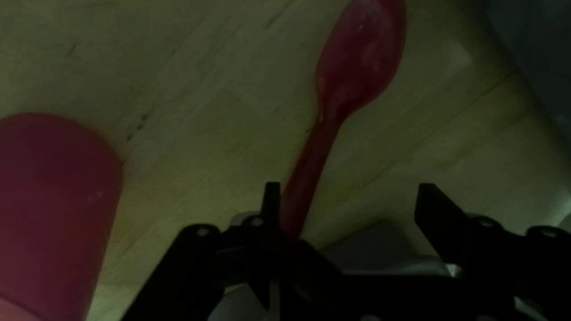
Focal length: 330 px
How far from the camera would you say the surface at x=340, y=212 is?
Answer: 192 millimetres.
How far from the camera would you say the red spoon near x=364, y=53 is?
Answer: 131 millimetres.
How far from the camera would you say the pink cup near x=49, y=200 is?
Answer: 103 millimetres.
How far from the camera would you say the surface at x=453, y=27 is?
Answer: 134 millimetres.
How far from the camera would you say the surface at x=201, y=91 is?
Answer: 140 millimetres.
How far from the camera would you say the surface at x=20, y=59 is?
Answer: 126 millimetres.
